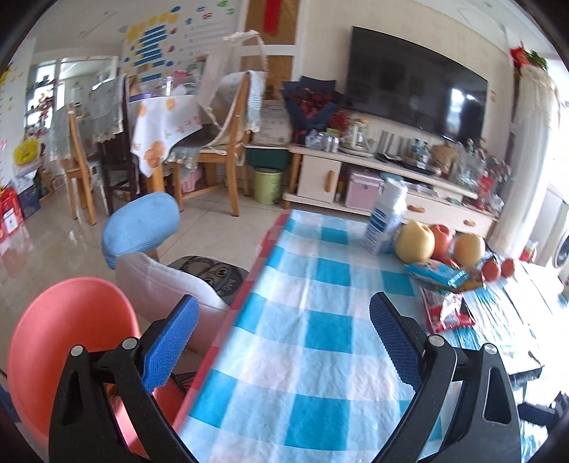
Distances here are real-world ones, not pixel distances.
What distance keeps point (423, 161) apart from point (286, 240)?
1.481 m

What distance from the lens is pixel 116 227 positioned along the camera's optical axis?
37.6 centimetres

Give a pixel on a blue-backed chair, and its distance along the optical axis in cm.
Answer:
(141, 224), 43.9 cm

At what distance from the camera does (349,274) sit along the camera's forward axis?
33.5cm

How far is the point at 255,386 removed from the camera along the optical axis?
0.173m

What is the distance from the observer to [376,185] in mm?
1292

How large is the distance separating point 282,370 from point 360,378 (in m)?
0.083

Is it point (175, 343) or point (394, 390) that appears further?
point (394, 390)

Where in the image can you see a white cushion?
(160, 281)

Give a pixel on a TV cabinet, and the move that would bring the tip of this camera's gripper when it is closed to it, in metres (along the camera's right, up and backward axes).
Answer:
(381, 165), offset (0.616, 0.488, -1.141)

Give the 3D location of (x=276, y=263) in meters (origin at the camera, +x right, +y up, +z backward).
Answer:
(-0.014, -0.042, -0.334)

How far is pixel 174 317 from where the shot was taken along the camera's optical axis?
0.084m

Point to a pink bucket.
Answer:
(68,321)

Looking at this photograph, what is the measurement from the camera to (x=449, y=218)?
4.261 feet

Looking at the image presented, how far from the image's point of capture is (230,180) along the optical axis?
50.22 inches

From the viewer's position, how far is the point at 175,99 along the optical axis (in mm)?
923

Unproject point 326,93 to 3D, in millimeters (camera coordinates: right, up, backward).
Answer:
(278, 975, -1259)

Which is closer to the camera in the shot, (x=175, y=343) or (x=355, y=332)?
(x=175, y=343)

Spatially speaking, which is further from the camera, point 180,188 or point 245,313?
point 180,188

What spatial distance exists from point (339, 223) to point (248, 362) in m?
0.359

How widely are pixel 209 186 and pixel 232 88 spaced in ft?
2.786

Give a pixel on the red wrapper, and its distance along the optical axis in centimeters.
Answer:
(446,310), 24.4 centimeters
